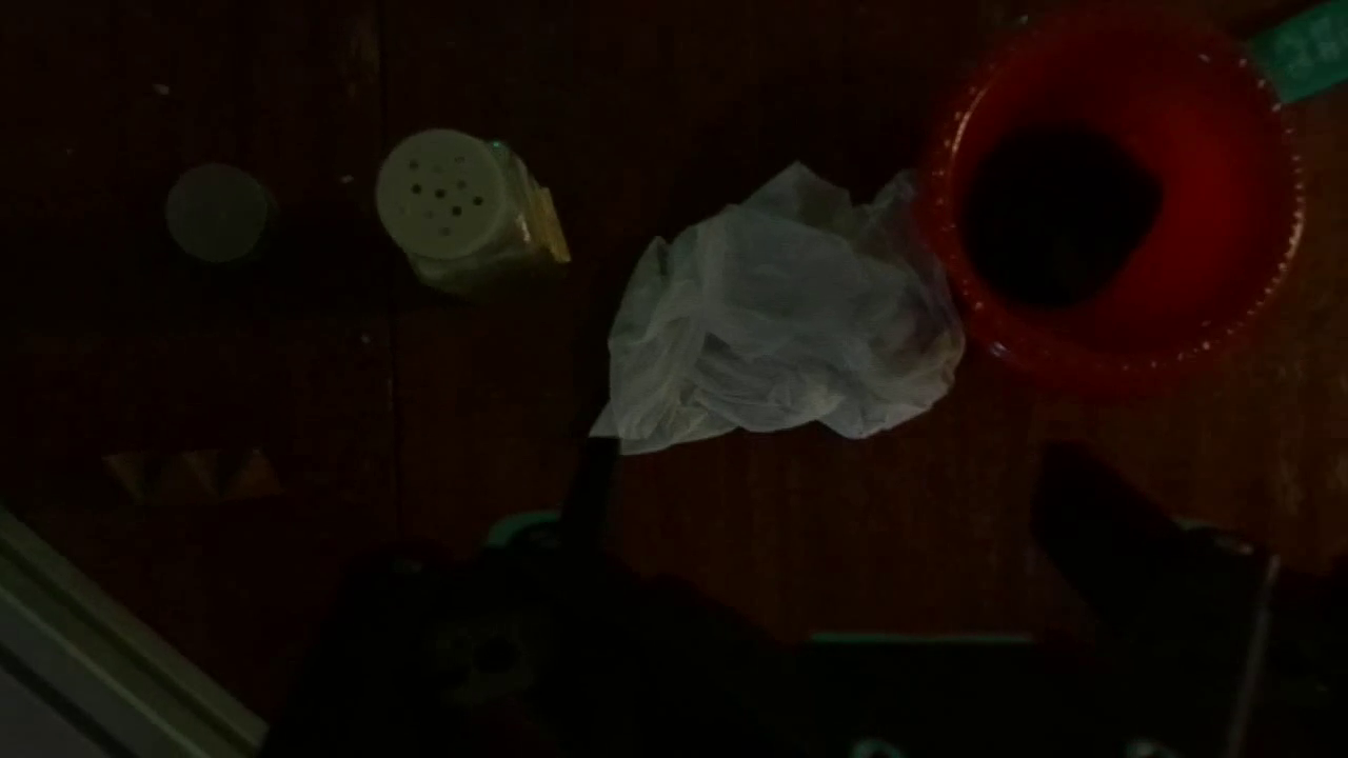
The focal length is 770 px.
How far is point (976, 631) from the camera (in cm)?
35.3
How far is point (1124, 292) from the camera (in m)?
0.336
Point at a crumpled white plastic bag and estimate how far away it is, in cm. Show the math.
Location: (780, 327)
Opposite edges: (763, 186), (780, 429)
Size in pixels = sqrt((780 - 763)^2 + (429 - 186)^2) = 244 px
True size: about 10.7 cm
Depth = focal length * true size / size in pixels = 770 * 10.7 / 244 = 33.8 cm
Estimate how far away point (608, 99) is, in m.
0.341
